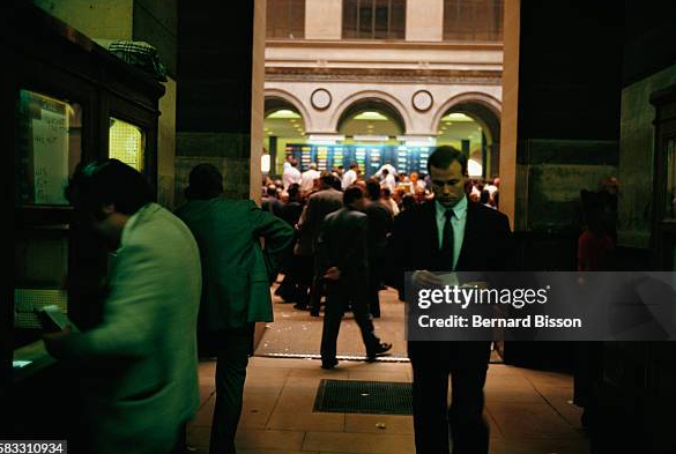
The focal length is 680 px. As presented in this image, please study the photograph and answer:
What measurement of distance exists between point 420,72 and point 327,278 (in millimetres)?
22996

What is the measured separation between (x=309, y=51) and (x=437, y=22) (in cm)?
578

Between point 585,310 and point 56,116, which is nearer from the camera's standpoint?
point 56,116

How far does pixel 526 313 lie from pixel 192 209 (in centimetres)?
518

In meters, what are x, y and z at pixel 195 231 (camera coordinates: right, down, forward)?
(-0.93, 0.03, 4.42)

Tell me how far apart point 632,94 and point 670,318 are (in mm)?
2474

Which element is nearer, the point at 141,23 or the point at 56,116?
the point at 56,116

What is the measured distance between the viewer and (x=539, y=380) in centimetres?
736

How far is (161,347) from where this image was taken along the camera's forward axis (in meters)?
2.42

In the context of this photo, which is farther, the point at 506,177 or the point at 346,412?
the point at 506,177

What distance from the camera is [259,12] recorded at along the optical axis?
8.74 m

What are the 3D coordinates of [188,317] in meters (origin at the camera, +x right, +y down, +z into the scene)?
(-0.57, 0.34, 2.57)

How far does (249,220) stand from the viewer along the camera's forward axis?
4538 millimetres

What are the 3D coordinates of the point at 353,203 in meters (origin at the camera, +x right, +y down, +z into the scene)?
(0.18, -0.28, 8.11)

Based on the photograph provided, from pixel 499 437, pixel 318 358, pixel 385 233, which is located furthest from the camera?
pixel 385 233

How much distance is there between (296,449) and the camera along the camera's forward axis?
517 centimetres

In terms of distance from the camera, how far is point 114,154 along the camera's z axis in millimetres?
4412

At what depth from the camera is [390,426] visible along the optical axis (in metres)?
5.75

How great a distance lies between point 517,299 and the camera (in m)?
8.23

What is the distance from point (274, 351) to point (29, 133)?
5.74 m

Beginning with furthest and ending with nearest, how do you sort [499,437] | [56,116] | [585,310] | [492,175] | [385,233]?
[492,175]
[385,233]
[585,310]
[499,437]
[56,116]

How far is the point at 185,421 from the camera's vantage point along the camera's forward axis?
8.32 feet

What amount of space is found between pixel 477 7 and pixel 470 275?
28.2 meters
